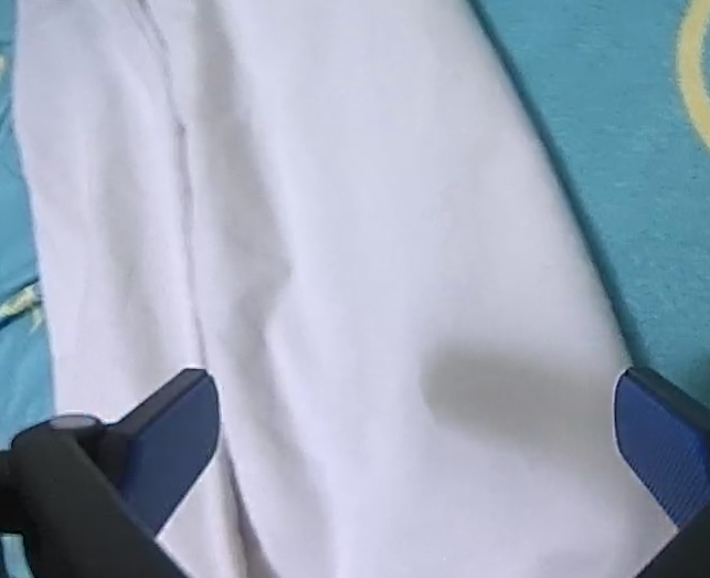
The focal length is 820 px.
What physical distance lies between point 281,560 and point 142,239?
15.0cm

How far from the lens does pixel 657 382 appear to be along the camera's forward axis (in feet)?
0.416

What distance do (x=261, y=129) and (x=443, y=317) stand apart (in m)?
0.109

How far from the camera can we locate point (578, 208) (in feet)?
0.667

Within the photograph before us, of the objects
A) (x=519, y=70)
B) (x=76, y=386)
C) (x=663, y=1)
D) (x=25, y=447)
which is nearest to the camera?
(x=25, y=447)

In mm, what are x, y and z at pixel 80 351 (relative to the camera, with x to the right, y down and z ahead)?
(-121, 29, 348)

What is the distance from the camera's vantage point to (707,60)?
186mm

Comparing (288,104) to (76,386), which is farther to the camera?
(76,386)

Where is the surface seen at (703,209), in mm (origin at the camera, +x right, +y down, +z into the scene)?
(82, -18, 181)

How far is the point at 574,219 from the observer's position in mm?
203

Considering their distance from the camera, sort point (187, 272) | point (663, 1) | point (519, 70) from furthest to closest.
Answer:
point (187, 272)
point (519, 70)
point (663, 1)

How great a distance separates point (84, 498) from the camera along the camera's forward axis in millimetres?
80

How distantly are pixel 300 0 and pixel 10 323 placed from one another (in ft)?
0.889

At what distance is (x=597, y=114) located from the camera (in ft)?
0.671

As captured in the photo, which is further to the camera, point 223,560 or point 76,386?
point 76,386

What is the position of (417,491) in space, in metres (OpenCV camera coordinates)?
(0.016, 0.054, 0.213)

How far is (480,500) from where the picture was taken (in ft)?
0.653

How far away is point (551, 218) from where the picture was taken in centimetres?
19.8

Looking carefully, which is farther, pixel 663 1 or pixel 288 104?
pixel 288 104

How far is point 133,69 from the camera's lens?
1.161 feet

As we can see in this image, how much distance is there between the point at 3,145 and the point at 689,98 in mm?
413

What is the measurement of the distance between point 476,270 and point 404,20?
0.275 feet

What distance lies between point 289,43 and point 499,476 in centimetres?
16.6
